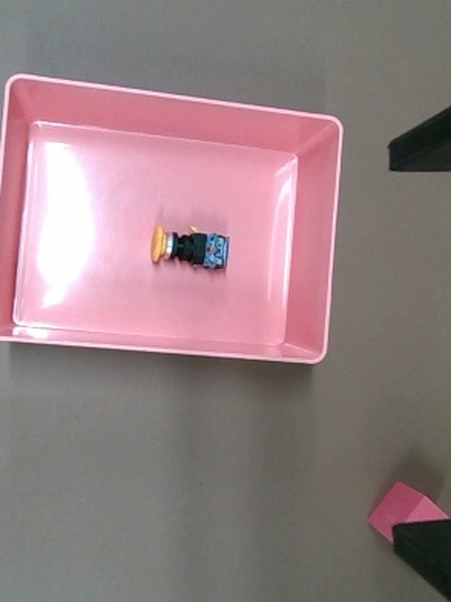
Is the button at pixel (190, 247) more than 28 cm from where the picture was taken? yes
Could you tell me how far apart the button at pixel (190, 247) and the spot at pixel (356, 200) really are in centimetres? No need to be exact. approximately 21 cm
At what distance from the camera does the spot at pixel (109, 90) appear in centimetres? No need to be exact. approximately 55 cm
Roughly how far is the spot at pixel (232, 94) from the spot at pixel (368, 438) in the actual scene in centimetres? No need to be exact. approximately 42 cm
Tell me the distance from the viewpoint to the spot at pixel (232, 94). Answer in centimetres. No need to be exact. approximately 67 cm
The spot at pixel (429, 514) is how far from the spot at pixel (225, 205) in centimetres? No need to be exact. approximately 40 cm
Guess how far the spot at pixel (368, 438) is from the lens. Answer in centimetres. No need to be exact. approximately 70 cm
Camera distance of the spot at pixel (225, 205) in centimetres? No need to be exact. approximately 66 cm
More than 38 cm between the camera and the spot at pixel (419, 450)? yes
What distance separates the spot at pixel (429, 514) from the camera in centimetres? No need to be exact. approximately 65 cm
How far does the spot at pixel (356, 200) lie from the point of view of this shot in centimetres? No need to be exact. approximately 70 cm
